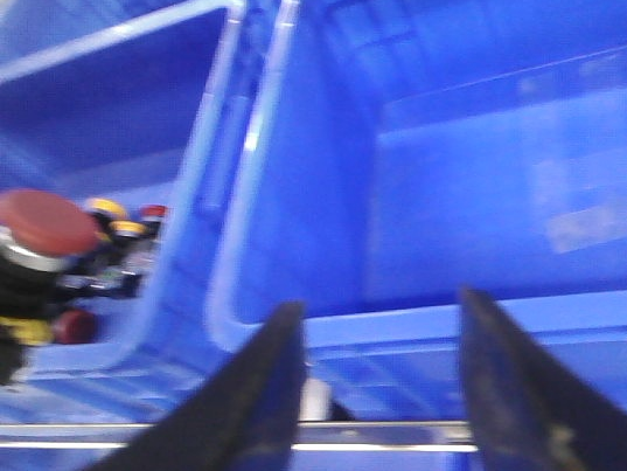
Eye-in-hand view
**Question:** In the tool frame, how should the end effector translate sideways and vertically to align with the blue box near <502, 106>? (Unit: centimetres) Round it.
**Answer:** 11 cm to the right; 5 cm down

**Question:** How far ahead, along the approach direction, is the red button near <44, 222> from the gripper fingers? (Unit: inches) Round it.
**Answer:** About 4 in

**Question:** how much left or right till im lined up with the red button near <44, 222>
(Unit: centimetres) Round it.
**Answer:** 13 cm to the left

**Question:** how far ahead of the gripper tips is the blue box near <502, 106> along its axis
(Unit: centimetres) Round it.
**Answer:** About 42 cm

